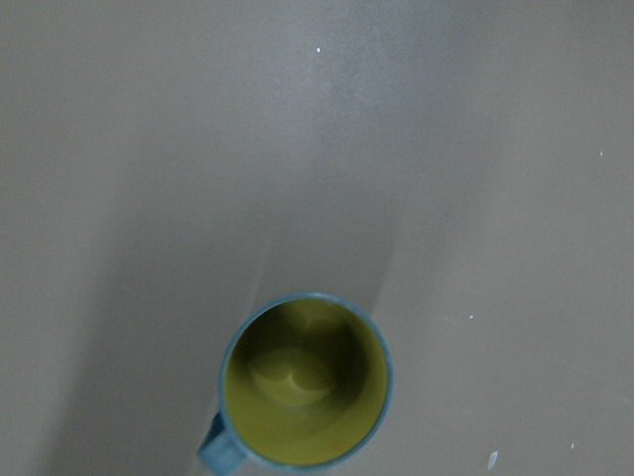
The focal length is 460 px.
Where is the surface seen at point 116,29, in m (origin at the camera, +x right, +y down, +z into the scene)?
(-0.141, -0.145, 0.319)

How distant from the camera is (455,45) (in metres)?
0.344

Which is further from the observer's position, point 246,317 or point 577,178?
point 577,178

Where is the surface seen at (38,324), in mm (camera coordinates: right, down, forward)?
(-183, 58, 299)

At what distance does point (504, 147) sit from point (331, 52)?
0.481 feet

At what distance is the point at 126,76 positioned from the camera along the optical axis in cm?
31.8

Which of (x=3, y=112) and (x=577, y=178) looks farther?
(x=577, y=178)

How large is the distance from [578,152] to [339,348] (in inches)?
9.18

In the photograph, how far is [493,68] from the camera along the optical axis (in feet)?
1.134

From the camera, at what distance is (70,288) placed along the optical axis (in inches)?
11.94

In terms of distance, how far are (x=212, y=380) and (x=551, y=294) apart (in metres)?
0.251

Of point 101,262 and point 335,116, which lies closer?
point 101,262

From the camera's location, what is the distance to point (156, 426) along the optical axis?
0.992ft

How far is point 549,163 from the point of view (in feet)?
1.131

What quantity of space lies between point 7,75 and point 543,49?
1.272ft

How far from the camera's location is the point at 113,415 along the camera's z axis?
0.300 metres

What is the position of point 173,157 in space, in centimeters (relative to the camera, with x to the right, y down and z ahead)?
(-10.0, -5.5, 31.7)

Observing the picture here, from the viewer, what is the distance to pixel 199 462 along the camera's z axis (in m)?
0.303

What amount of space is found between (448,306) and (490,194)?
0.089 meters

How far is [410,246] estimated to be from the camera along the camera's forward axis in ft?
1.081

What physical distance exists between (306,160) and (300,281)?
0.086 meters
